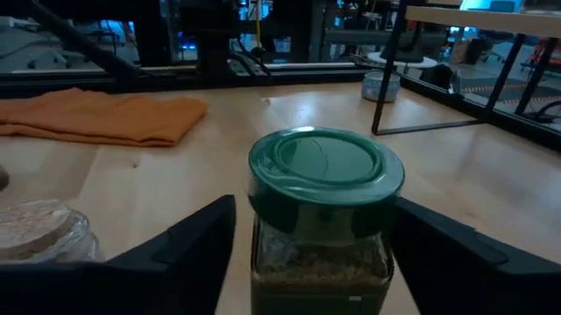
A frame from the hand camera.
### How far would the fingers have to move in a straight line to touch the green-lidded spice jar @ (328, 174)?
About 2.7 centimeters.

